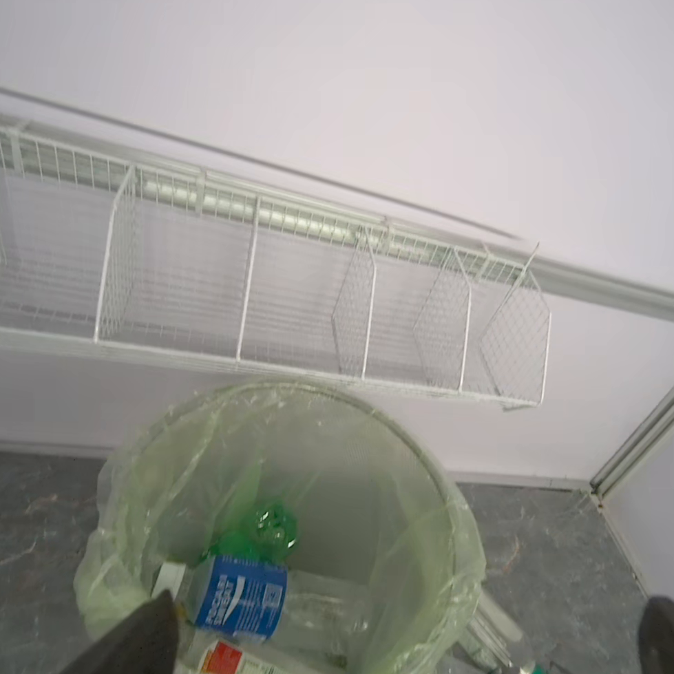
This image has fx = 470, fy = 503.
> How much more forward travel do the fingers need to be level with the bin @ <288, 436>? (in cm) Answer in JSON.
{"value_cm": 32.8}
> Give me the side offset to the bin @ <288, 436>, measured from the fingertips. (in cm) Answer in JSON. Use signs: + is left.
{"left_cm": 10.3}
